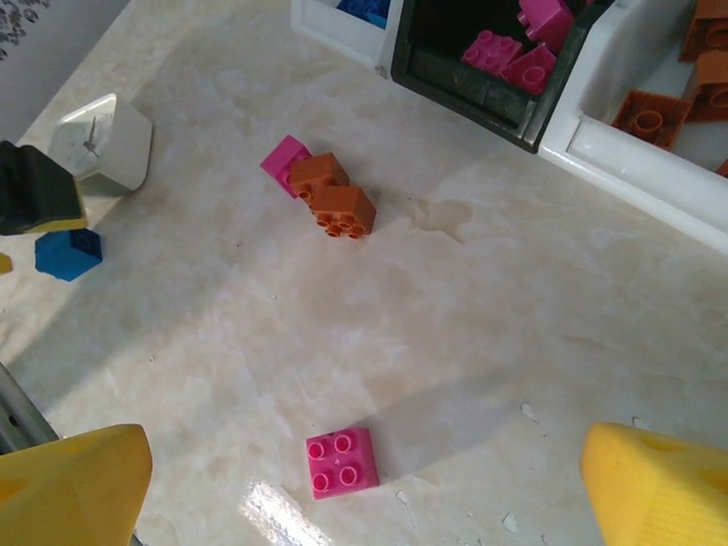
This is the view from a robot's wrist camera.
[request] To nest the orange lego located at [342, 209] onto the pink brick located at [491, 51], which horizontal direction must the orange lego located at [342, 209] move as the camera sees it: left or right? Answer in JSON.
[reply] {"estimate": "right"}
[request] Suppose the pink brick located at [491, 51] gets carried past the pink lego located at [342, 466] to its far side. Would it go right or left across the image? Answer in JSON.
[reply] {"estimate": "left"}
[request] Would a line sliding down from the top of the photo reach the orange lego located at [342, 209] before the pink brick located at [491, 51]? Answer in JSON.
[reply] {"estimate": "no"}
